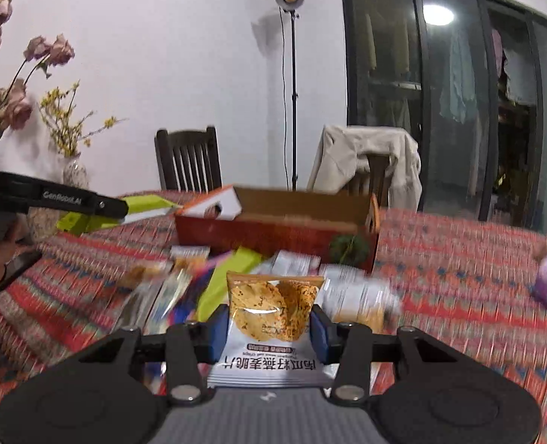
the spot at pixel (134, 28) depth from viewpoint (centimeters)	74.3
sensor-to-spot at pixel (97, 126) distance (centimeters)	71.9
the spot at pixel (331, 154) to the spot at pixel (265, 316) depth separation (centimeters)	117.3
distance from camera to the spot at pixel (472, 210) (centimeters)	178.2
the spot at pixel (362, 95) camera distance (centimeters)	183.8
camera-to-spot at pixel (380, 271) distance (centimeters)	38.3
